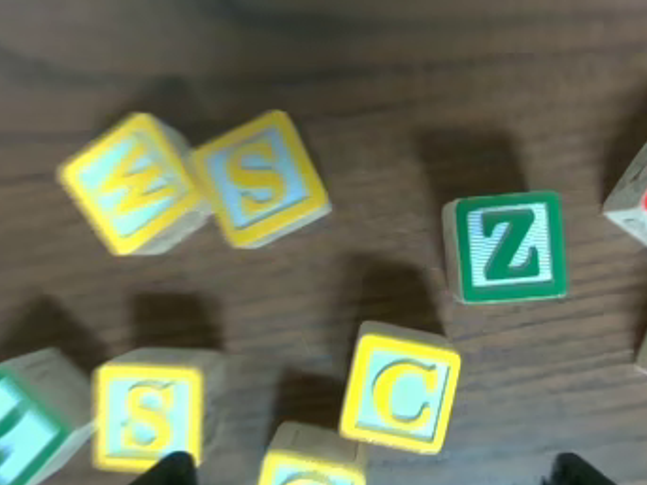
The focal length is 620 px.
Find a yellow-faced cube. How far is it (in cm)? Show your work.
Location: (402, 385)
Endpoints: (349, 377), (454, 399)
Size in the image = √((454 − 349)² + (399 − 377)²) = 107 px
Physical size ≈ 3.0 cm
Distance from the camera = focal length × physical size / size in the image = 620 × 3.0 / 107 = 17.4 cm
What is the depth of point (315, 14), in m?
0.198
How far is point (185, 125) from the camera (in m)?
0.199
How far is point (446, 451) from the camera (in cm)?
20.3
